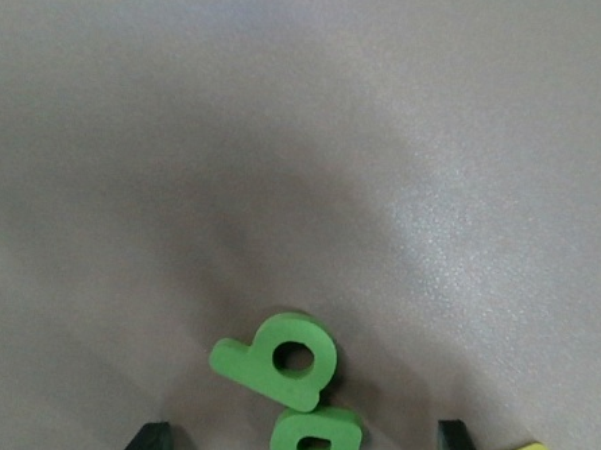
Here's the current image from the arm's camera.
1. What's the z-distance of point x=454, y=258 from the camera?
About 5.7 inches
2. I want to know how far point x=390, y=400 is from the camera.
About 5.8 inches
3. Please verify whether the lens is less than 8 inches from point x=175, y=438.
Yep
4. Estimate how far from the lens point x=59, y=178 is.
About 5.7 inches
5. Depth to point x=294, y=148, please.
About 5.6 inches
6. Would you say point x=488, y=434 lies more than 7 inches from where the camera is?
Nope
